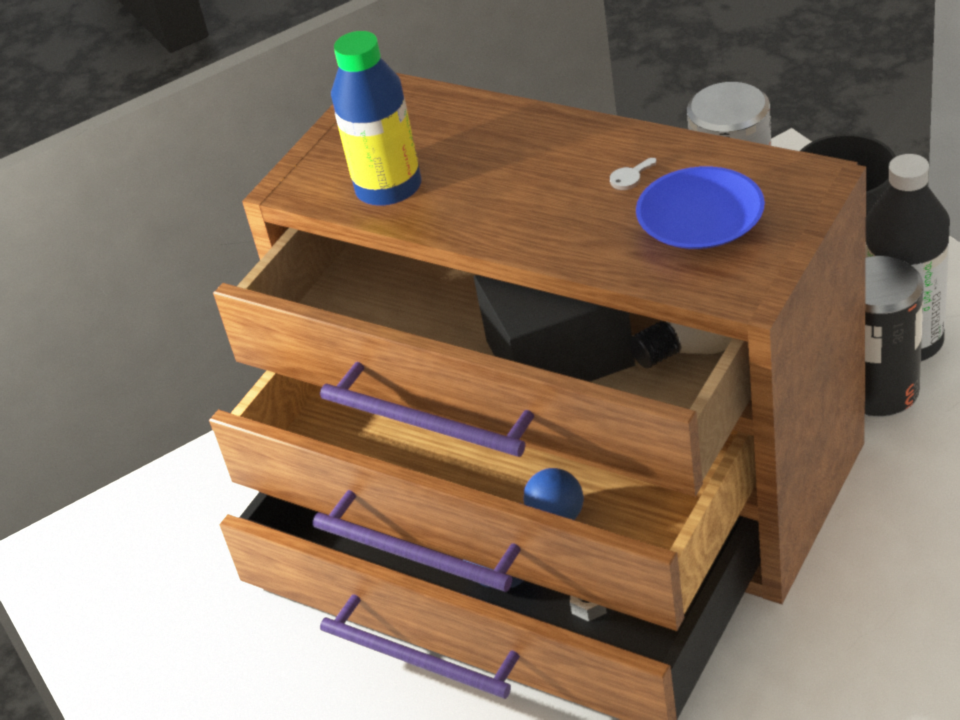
Prompt: What length does the bottle seen at (x=373, y=122) have in cm?
Response: 13 cm

Prompt: How far should the jaws open to grab the bottle seen at (x=373, y=122) in cm?
Response: 5 cm

Prompt: What's the actual width across the bowl in cm?
Response: 9 cm

Prompt: The can seen at (x=892, y=335) — real length in cm?
Response: 13 cm

